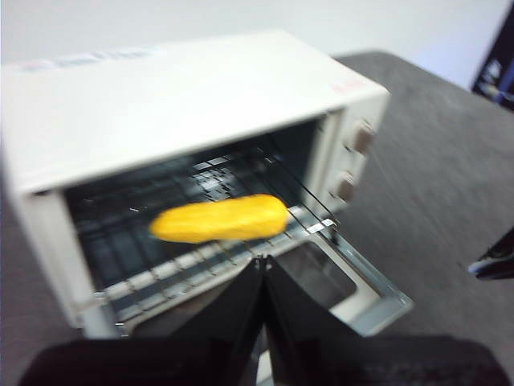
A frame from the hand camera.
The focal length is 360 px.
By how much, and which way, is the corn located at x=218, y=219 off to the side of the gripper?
Something like 44 millimeters to the left.

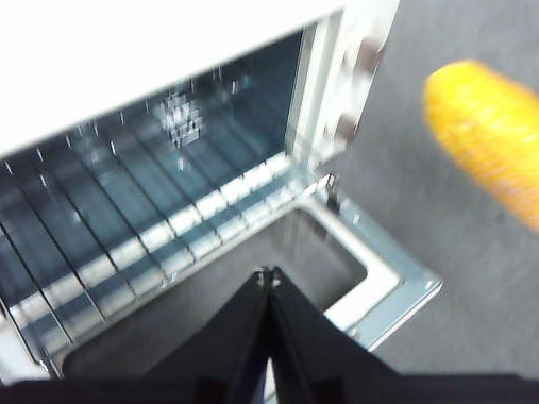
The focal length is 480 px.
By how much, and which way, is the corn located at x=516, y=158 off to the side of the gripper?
Something like 112 millimeters to the right.

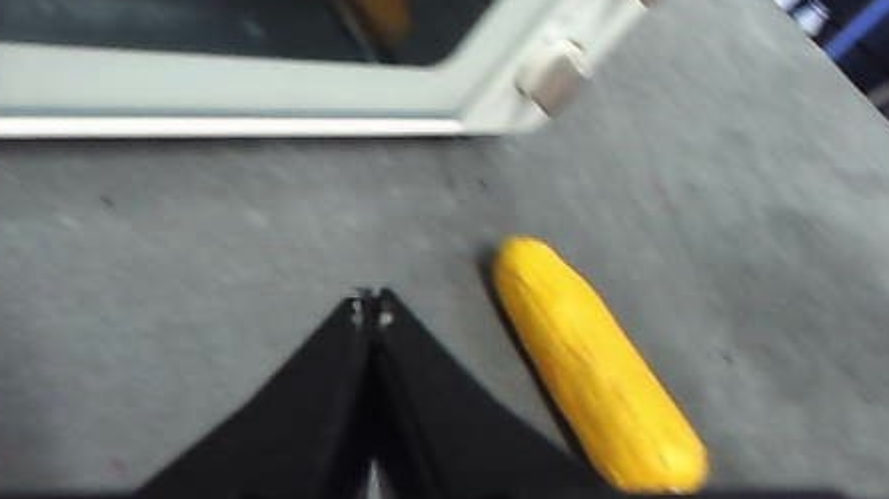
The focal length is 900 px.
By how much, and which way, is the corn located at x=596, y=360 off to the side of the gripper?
Something like 92 millimeters to the right.

